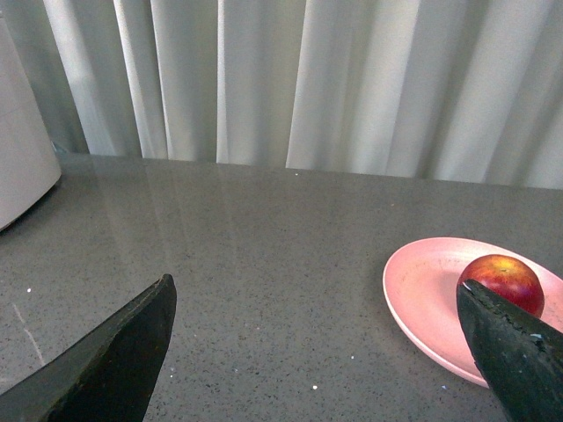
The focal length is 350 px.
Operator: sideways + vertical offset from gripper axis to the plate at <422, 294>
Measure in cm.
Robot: right 16.4, then down 22.7
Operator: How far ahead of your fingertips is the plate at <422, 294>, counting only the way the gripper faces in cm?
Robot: 24.3
